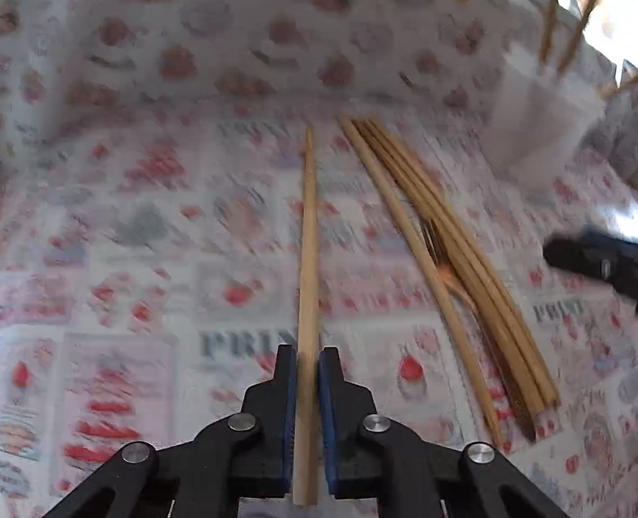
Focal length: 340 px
Relative to the camera, the spot at pixel x=461, y=509 sits at a depth of 2.1 inches.
Comparing how far the spot at pixel x=420, y=308 and the spot at pixel x=275, y=502 are from the camera, the farther is the spot at pixel x=420, y=308.
Comparing the spot at pixel x=339, y=442 with the spot at pixel x=24, y=219, the nearer to the camera is the spot at pixel x=339, y=442.
The range from the camera to the spot at pixel x=233, y=209 is 7.1 inches.
Seen from the camera, the spot at pixel x=168, y=9 lies at a depth of 7.1 inches.
